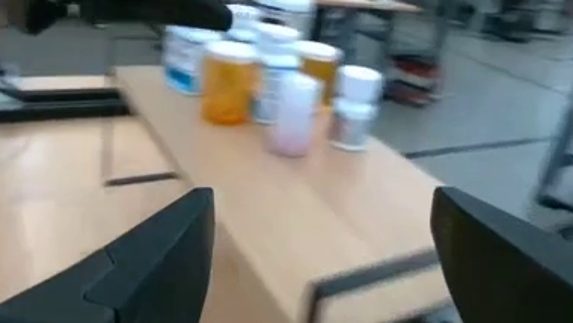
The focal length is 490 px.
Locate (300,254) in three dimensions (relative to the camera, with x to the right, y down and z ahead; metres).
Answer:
(0.008, 0.052, 0.281)

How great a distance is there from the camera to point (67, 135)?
65.2 cm

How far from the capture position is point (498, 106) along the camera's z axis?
3760mm

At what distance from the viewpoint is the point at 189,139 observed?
1.273 feet

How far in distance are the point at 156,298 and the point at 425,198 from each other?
12.72 inches

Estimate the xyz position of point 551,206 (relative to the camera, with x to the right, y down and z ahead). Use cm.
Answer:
(140.4, 23.2, 263.8)

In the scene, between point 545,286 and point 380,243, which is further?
point 380,243

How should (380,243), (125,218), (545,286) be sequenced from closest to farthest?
(545,286) < (380,243) < (125,218)

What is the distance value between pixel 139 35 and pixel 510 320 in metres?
3.90

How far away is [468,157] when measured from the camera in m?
2.96

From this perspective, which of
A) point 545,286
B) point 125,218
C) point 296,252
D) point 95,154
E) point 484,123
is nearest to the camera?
point 545,286

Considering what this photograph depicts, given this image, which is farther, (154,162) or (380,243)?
(154,162)

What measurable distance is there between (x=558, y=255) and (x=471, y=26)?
5.96 m

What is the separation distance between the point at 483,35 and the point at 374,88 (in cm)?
561.7

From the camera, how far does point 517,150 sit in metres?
3.19

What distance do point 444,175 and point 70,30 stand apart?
280.2 cm

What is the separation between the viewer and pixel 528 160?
3082 mm

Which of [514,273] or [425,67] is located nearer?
[514,273]

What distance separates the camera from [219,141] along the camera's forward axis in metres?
0.40

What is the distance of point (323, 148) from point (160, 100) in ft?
0.52

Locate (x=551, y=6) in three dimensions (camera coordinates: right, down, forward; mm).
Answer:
(2829, -1656, 5127)

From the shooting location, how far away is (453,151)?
297.5cm

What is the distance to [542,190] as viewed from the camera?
8.767 feet
